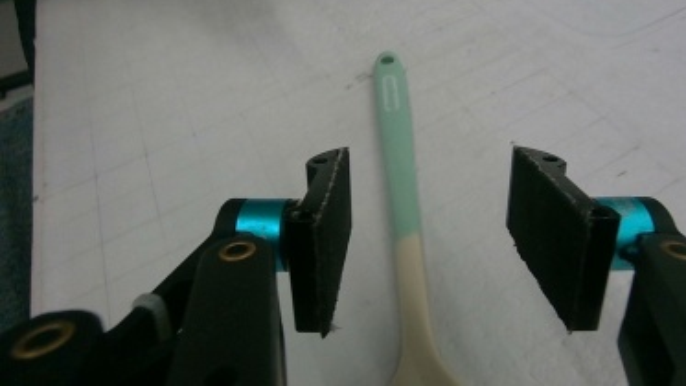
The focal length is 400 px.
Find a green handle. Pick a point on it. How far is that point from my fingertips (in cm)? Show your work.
Where the fingertips would meet: pixel (421, 187), depth ≈ 11.2 cm
Green handle: pixel (390, 87), depth ≈ 20.3 cm
Ahead = object depth - fingertip depth = 20.3 - 11.2 = 9.1 cm
Right of the fingertips ≈ -0.8 cm
Down from the fingertips ≈ -4.6 cm
Straight-line distance = sqrt(ahead^2 + right^2 + down^2) = sqrt(9.1^2 + (-0.8)^2 + (-4.6)^2) = 10.2 cm
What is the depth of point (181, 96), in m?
0.213
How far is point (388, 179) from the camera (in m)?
0.170
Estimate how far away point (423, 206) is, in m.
0.161
